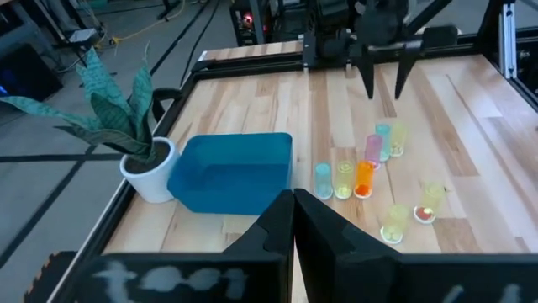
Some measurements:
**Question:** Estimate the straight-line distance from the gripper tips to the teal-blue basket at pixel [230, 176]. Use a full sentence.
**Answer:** Distance from the claw tips to the teal-blue basket at pixel [230, 176] is estimated at 388 millimeters.

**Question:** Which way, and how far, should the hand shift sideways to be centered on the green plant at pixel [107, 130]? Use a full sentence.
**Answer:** The off-center distance of the green plant at pixel [107, 130] from the gripper centerline is 217 millimeters left.

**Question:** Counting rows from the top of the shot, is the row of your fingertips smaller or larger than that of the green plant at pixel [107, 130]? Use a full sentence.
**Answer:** The row number is larger for the fingertips.

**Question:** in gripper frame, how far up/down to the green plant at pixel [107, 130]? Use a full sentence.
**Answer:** For the arm to point straight at the green plant at pixel [107, 130], its up/down shift in the gripper frame is 33 millimeters down.

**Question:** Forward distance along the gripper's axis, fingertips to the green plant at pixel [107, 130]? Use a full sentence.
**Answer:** The green plant at pixel [107, 130] lies ahead of the gripper tips, along the gripper axis, by 232 millimeters.

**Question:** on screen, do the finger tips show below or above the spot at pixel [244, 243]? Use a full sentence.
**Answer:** The finger tips appear above the spot at pixel [244, 243] in the photo.

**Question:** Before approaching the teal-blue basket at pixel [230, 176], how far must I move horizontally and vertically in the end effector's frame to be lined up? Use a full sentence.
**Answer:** In the gripper's own frame, pointing the fingers straight at the teal-blue basket at pixel [230, 176] calls for a shift of 83 millimeters left and 149 millimeters down.

